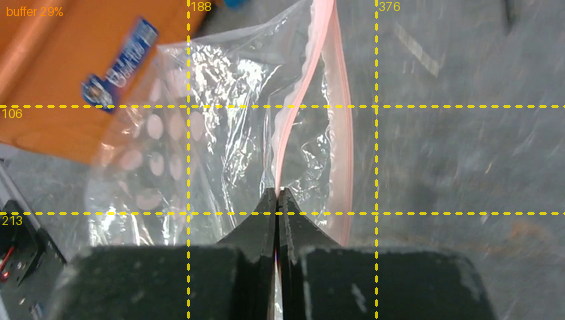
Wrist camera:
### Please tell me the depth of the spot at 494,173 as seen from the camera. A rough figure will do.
20 cm

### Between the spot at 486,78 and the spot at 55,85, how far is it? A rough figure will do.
40 cm

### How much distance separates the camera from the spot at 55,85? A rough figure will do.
29 cm

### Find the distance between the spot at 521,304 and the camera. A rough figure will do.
17 cm

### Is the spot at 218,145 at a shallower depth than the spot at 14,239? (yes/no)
Yes

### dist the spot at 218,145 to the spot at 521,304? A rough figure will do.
28 cm

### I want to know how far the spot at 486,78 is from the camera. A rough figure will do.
22 cm

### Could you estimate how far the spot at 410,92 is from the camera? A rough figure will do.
24 cm

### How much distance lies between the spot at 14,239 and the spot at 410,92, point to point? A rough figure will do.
62 cm

